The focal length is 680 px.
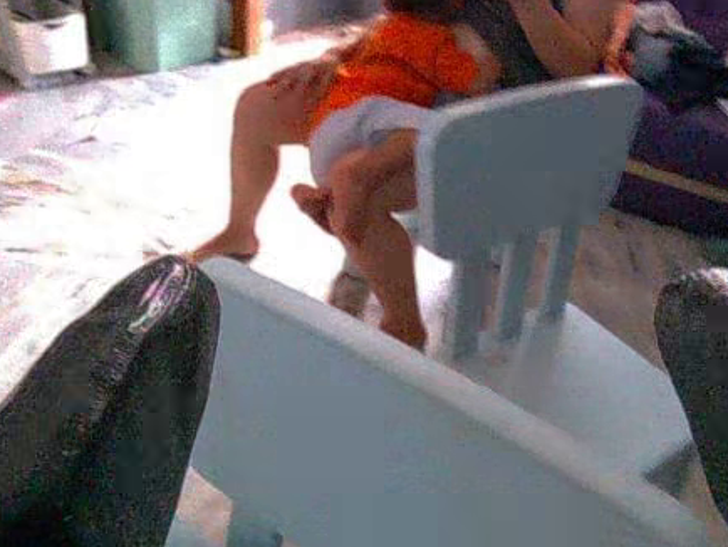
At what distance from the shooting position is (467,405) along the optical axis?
0.382m

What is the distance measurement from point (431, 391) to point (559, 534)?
9.9 centimetres

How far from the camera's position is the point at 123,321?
0.077 metres

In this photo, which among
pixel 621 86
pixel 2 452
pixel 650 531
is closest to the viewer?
pixel 2 452

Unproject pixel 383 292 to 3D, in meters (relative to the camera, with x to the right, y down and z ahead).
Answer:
(0.034, 0.033, 1.210)

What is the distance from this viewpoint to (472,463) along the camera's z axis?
0.385 meters

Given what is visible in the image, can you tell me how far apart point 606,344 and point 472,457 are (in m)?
0.690

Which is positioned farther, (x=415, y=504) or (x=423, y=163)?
(x=423, y=163)

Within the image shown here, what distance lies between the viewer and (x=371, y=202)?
3.546 feet

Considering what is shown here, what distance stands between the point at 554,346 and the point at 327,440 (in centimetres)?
62.6

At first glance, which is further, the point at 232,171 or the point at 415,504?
the point at 232,171

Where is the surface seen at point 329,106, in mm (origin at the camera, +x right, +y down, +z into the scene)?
(-59, -288, 1176)

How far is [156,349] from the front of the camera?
7.7 centimetres

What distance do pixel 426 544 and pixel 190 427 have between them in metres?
0.367

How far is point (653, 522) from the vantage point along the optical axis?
0.341 metres

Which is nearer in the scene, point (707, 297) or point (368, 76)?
point (707, 297)

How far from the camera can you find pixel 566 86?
83.3 cm

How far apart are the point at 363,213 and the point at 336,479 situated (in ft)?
2.165

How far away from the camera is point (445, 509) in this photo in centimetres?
40.7

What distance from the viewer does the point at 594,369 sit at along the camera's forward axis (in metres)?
0.962

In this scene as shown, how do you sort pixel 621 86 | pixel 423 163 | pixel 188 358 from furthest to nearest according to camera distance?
pixel 621 86
pixel 423 163
pixel 188 358

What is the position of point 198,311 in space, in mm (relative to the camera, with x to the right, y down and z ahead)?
(-22, 5, 92)

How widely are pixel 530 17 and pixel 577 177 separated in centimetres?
39.2
